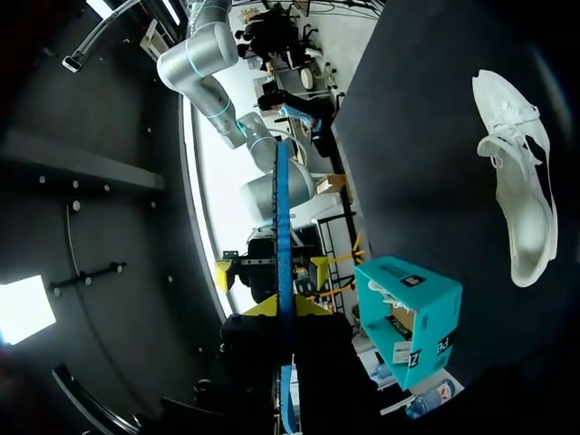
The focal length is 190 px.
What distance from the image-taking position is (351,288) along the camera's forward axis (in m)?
2.691

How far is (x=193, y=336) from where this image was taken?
275.8 cm

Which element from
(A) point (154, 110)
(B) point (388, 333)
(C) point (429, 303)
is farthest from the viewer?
(A) point (154, 110)

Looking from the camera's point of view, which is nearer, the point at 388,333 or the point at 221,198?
the point at 388,333

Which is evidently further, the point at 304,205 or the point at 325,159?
the point at 304,205

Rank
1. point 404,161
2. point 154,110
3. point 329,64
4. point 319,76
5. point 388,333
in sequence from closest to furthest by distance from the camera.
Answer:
point 404,161
point 388,333
point 329,64
point 319,76
point 154,110

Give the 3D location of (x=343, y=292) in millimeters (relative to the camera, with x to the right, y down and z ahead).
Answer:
(1046, 1317, 3330)

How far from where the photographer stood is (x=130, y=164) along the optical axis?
84.79 inches

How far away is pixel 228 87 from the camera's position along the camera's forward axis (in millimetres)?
3170

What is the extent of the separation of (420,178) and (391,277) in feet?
0.939

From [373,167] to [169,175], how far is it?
3.339m

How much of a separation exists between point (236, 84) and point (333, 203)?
3.184 metres

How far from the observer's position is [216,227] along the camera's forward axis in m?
3.278

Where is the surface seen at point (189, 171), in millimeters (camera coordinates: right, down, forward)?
(-1705, -875, 2929)

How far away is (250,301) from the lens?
3.358 meters

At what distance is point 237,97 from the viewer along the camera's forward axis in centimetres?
317.9

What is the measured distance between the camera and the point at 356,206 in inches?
36.64

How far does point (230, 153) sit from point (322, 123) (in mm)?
1904

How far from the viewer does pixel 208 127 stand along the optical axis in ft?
10.556

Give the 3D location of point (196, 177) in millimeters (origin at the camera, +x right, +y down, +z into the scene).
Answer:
(-1570, -769, 2941)

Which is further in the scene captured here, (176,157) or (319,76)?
(176,157)

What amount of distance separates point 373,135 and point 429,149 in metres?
0.267

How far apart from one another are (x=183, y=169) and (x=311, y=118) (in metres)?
2.264
